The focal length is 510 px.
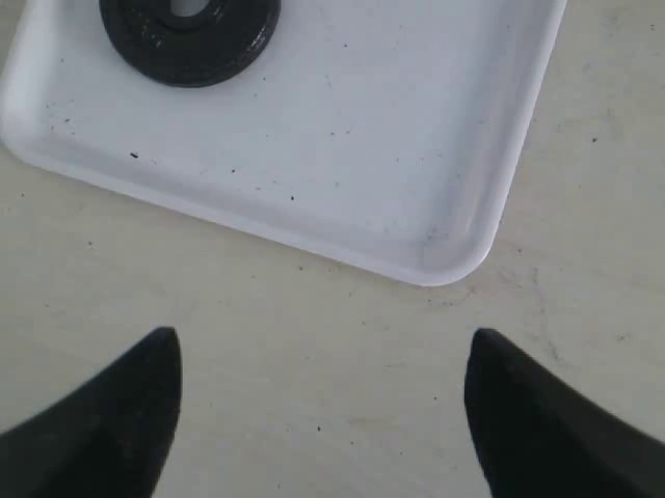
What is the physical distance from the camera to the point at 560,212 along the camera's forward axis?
25.1 centimetres

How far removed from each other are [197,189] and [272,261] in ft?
0.180

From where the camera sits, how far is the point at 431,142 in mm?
259

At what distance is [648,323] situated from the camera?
0.244 m

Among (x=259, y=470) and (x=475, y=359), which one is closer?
(x=475, y=359)

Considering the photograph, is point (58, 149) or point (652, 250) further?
point (58, 149)

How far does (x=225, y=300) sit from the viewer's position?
263mm

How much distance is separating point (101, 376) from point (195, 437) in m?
0.185

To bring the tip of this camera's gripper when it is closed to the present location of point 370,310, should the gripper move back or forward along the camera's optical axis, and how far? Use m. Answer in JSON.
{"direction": "forward", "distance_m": 0.136}

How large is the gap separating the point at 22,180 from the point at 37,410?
12.2 centimetres

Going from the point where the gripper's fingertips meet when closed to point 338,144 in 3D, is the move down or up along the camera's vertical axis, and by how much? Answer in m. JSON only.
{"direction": "up", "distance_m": 0.075}

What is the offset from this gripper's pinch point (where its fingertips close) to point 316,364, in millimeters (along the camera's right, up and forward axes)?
(-7, -37, 136)

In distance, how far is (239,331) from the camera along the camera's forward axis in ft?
0.857

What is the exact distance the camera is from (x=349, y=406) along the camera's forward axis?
0.254 meters

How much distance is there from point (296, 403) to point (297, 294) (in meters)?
0.054

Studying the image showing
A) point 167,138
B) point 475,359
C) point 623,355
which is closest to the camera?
point 475,359

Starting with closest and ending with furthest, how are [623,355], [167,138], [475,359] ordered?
1. [475,359]
2. [623,355]
3. [167,138]

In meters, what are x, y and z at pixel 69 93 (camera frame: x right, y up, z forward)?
(-0.141, 0.072, 0.277)

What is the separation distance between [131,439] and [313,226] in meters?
0.176

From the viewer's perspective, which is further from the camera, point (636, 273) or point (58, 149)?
point (58, 149)

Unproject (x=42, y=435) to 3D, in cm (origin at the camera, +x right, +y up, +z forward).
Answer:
(-4.1, -3.0, 7.4)

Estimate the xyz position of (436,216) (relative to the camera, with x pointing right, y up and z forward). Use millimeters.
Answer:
(53, 6, 256)

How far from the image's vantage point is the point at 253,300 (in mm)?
262

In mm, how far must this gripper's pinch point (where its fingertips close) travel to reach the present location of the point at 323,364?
141

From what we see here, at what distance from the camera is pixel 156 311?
0.872 ft

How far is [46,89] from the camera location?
0.279 m

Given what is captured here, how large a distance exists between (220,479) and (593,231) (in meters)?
0.220
